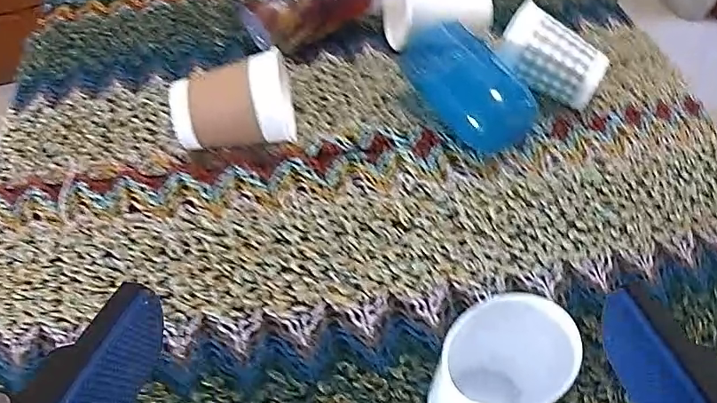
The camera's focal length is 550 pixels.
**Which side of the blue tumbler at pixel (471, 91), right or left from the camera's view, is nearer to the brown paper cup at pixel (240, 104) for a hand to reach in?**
left

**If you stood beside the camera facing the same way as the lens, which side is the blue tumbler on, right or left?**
right

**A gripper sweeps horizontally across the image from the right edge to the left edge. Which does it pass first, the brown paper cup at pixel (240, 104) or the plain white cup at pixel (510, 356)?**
the plain white cup

